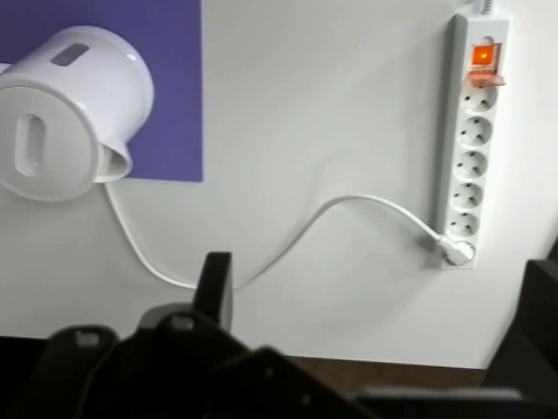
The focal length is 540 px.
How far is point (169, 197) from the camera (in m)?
0.706
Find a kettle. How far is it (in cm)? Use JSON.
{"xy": [56, 110], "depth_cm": 45.6}
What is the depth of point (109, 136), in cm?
48.8
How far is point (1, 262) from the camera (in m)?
0.767
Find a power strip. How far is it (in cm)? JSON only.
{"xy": [481, 30], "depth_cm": 56.2}
